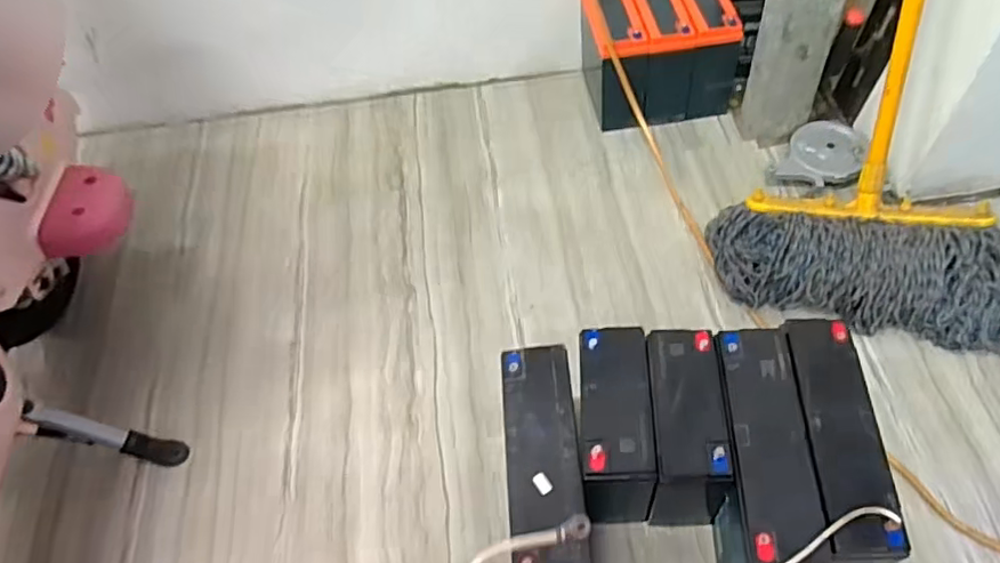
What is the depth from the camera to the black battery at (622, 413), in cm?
75.4
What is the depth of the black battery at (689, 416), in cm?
76.4
